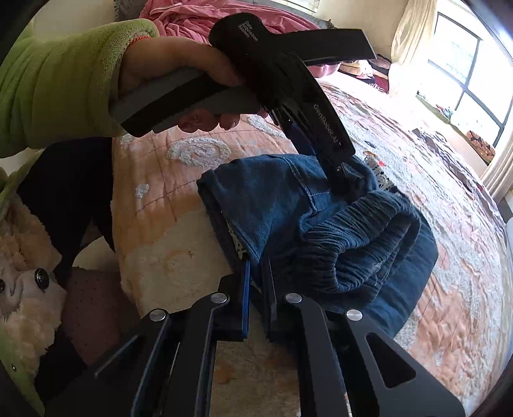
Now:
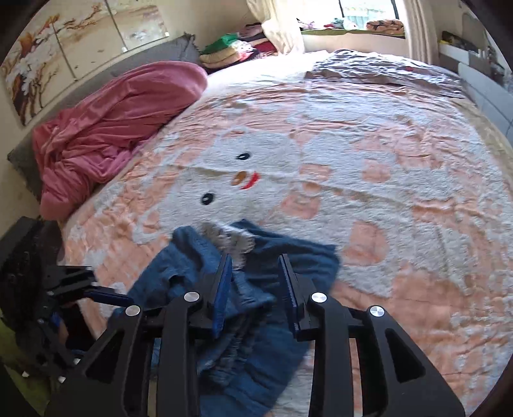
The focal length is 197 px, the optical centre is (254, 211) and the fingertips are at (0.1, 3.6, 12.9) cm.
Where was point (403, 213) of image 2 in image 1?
[457, 257]
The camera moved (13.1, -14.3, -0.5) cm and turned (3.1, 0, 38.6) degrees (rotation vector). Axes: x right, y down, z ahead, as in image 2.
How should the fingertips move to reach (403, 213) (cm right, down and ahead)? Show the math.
Match in image 1: (457, 257)
Lens distortion: too large to triangulate
Estimated depth: about 19.0 cm
Right of the camera: about 18.2 cm
Down from the camera: about 0.2 cm
Offset = (right, down, depth) - fingertips = (18.2, 0.2, 19.0) - (0.1, 3.6, 12.9) = (18.1, -3.4, 6.1) cm
Would closing now pinch that exact spot? no
